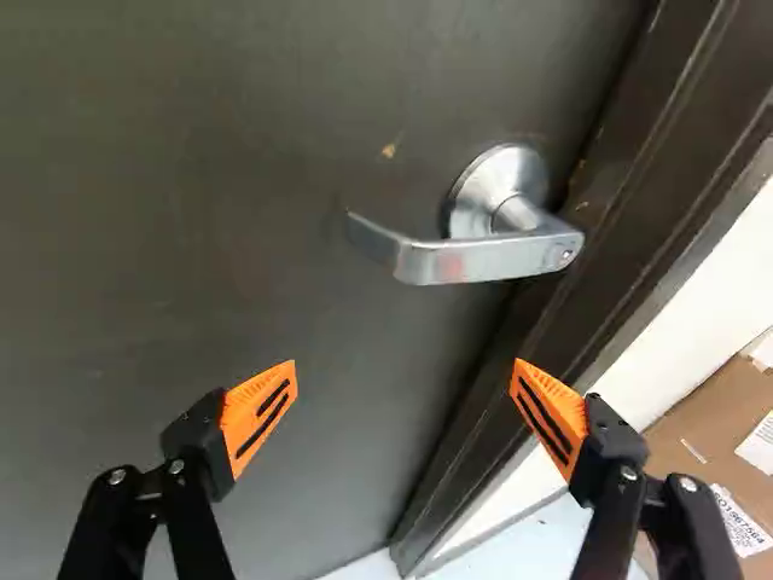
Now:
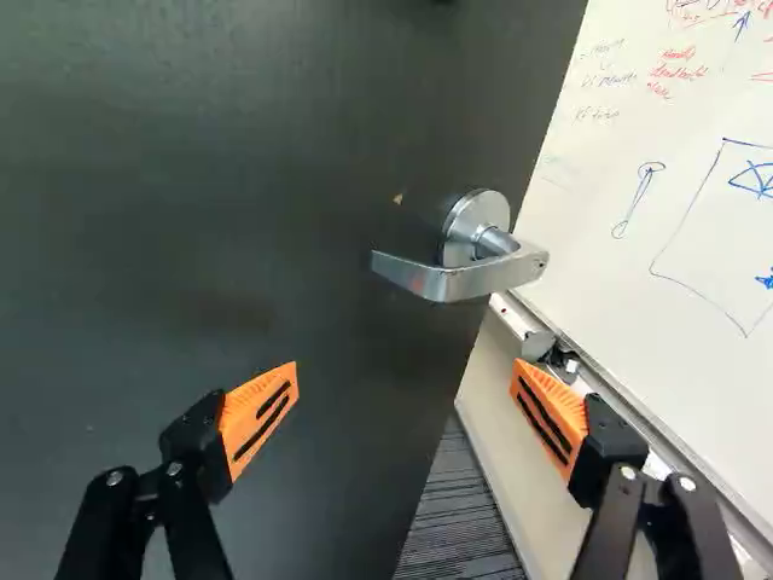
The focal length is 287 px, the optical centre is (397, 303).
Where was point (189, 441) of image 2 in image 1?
on the gripper
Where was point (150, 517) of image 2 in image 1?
on the gripper
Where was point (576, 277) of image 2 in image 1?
hidden
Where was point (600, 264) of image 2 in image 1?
hidden
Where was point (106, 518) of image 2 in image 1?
on the gripper
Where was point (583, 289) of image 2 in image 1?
hidden
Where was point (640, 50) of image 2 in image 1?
out of view
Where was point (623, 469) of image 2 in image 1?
on the gripper
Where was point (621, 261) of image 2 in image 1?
hidden
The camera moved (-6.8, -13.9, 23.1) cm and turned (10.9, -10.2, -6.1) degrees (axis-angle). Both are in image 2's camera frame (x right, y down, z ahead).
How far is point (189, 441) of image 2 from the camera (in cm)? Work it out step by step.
Same point in image 1: it moves with the camera, so can't triangulate
Depth by eye ≈ 10.8 cm
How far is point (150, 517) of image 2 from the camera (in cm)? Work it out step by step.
Same point in image 1: it moves with the camera, so can't triangulate
Depth by eye ≈ 10.1 cm
